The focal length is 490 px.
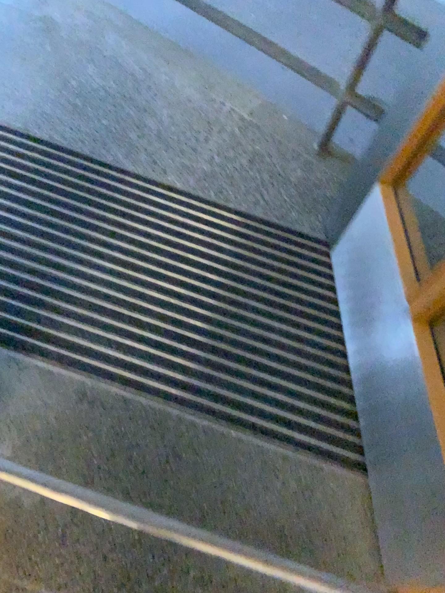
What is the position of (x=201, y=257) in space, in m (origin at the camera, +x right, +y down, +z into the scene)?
(-0.06, -0.09, 1.40)

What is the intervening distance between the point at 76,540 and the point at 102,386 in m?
0.32

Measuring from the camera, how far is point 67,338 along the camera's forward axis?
1208 mm

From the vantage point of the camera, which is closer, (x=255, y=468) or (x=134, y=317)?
(x=255, y=468)

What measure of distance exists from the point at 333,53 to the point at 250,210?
2701 millimetres

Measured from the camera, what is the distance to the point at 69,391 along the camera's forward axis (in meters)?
1.14

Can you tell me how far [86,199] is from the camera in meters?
1.43

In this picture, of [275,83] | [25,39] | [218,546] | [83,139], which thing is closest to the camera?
[218,546]

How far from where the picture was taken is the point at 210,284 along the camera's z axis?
4.46 feet

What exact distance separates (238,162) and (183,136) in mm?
204

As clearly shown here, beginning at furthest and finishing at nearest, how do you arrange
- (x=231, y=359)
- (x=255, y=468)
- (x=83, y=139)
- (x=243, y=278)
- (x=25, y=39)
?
(x=25, y=39), (x=83, y=139), (x=243, y=278), (x=231, y=359), (x=255, y=468)

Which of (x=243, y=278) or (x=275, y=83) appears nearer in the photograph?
(x=243, y=278)

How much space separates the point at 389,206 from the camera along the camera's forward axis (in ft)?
3.74

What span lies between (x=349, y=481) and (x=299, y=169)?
985mm

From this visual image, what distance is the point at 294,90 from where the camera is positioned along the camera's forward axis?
3314mm

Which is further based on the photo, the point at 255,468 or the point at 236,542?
the point at 255,468

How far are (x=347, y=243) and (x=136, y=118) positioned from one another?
0.81m

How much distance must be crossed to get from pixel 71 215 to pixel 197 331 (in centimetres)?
49

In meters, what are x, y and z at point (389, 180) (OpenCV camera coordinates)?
(0.39, -0.26, 1.16)

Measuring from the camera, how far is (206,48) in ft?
10.8

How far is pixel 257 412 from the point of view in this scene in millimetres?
1195

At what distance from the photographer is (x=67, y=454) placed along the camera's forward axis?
108 cm

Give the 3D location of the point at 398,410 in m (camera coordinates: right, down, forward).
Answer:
(0.37, 0.25, 1.02)
